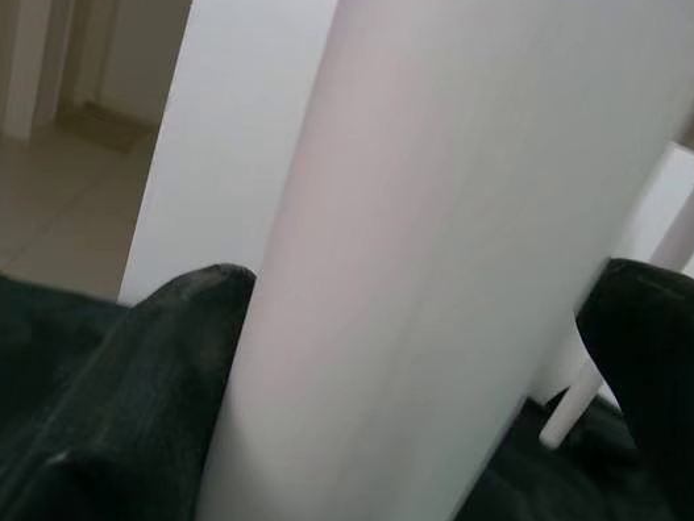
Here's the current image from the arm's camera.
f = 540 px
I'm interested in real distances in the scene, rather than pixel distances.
Measured point to point, pixel (520, 329) and pixel (641, 378) are 27 mm apart.
Measured in 3D, the distance from pixel (431, 412) to pixel (240, 332) is 33 mm.
The distance from the camera to pixel (678, 292) is 72 mm.
A string stretched from pixel (199, 520) to pixel (678, 292) would measure 74 mm.
The z-distance from the camera to pixel (199, 520) is 76 mm.
